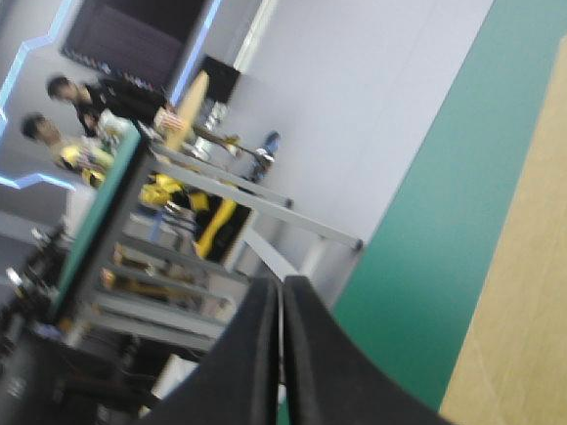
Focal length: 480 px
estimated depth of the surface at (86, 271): 184.8 centimetres
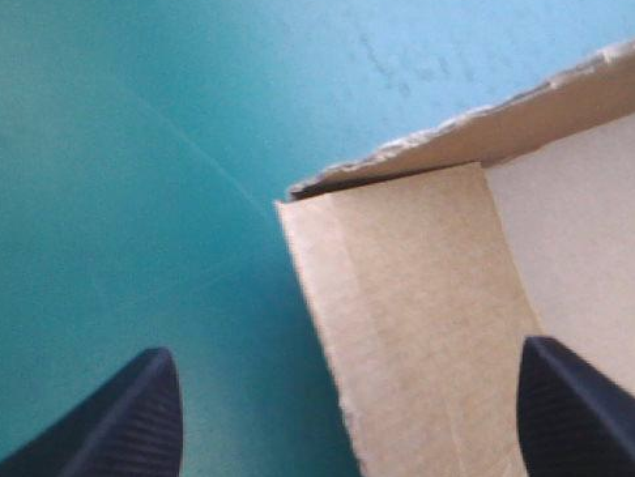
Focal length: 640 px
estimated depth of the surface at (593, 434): 8.8 centimetres
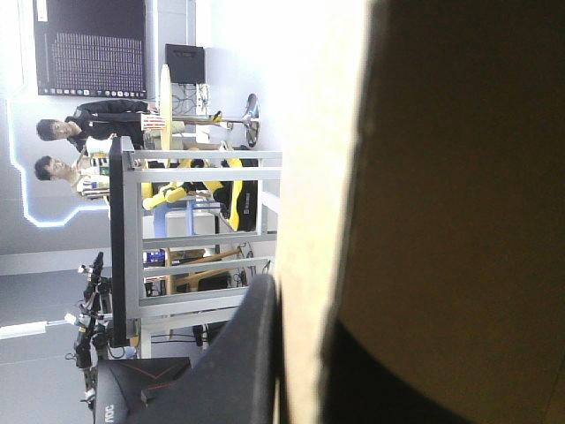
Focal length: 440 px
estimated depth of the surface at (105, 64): 573.5 centimetres
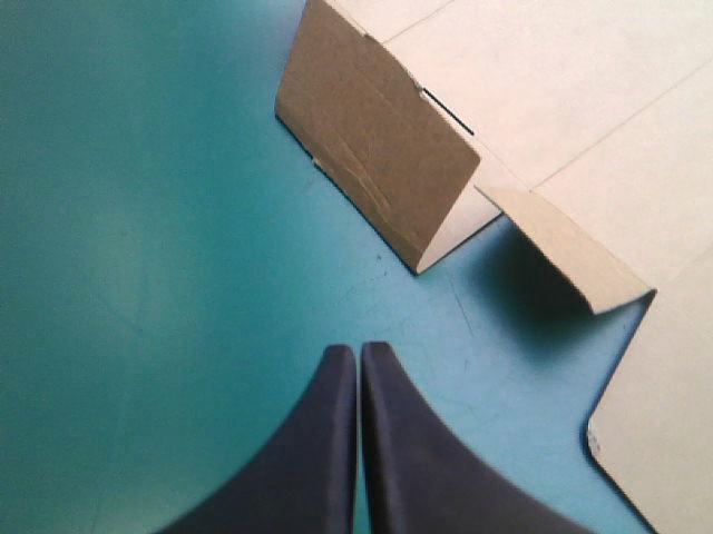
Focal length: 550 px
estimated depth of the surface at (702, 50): 42.9 centimetres
